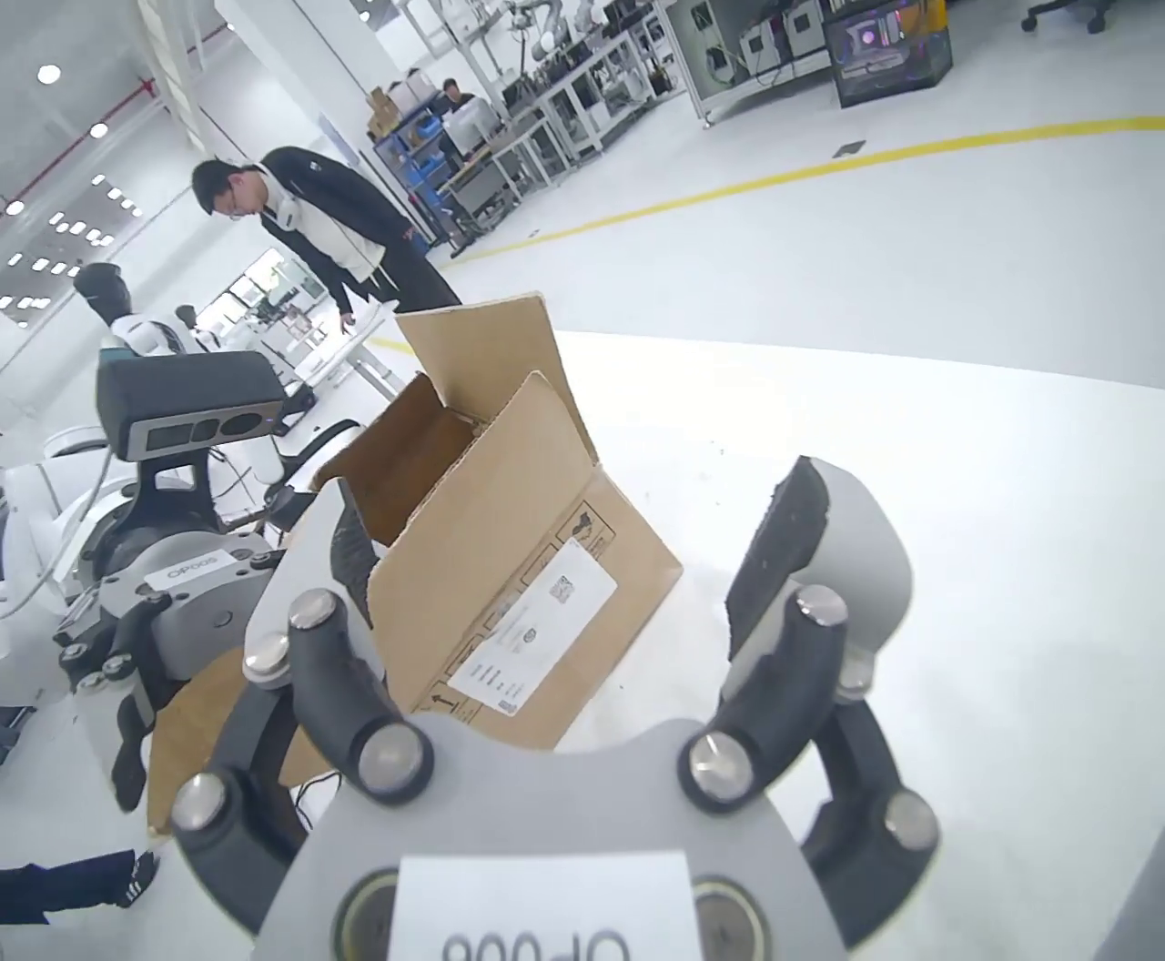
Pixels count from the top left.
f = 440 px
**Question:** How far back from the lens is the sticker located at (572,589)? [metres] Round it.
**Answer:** 0.33 metres

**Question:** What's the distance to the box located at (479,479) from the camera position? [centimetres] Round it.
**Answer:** 26 centimetres

